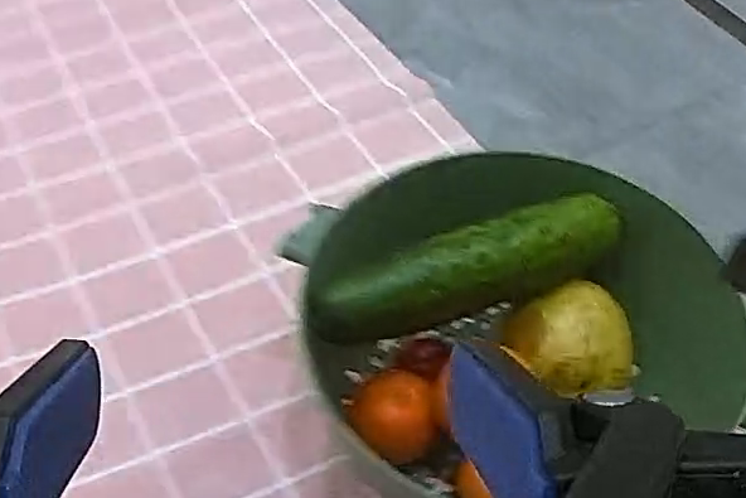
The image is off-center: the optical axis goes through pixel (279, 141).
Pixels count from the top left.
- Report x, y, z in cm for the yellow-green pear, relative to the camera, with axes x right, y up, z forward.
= (12.7, -8.4, 39.2)
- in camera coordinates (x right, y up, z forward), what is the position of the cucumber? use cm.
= (8.0, -5.3, 38.9)
